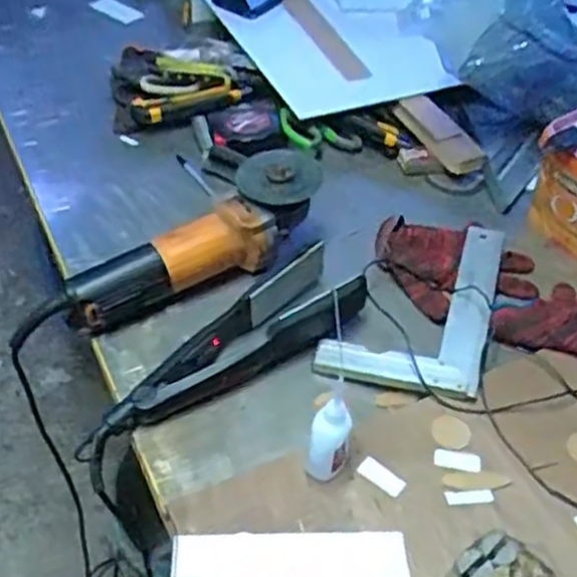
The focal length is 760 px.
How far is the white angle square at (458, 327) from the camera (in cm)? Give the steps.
Opposite edges: (475, 226), (446, 396)
Actual span ≈ 17.5 cm
Span in the image = √((475 − 446)² + (396 − 226)²) = 172 px
Distance = focal length × actual span / span in the image = 760 × 17.5 / 172 = 77.3 cm
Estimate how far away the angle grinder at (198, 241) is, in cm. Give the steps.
Opposite edges: (72, 328), (318, 163)
Actual span ≈ 29.6 cm
Span in the image = √((318 − 72)² + (328 − 163)²) = 296 px
Distance = focal length × actual span / span in the image = 760 × 29.6 / 296 = 76.0 cm
